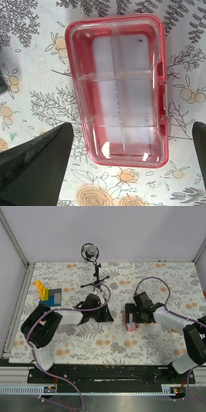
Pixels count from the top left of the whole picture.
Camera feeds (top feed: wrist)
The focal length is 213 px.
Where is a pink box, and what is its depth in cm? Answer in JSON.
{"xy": [117, 89], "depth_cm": 16.6}
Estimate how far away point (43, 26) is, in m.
0.164
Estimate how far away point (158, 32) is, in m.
0.134
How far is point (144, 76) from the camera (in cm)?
15.9
